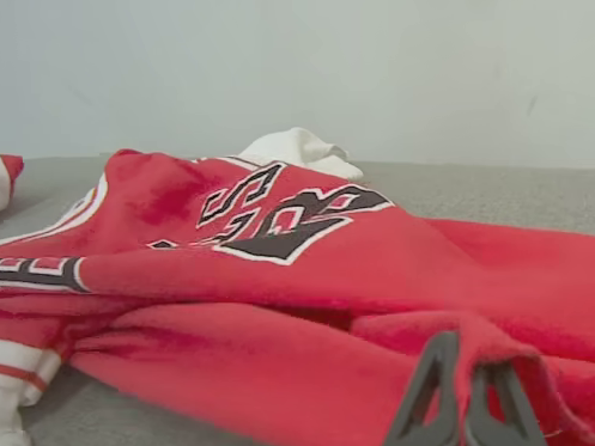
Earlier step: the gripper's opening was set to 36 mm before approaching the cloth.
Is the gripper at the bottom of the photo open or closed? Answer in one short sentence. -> The gripper is closed on some fabric.
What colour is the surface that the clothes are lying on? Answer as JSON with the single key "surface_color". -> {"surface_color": "grey"}
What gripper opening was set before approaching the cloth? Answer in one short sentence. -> The gripper opening was set to 36 mm.
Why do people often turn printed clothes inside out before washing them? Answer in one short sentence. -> It helps protect the print from rubbing and fading.
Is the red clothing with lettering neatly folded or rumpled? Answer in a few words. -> Rumpled, not neatly folded
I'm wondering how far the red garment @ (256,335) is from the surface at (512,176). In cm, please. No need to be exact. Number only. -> 26
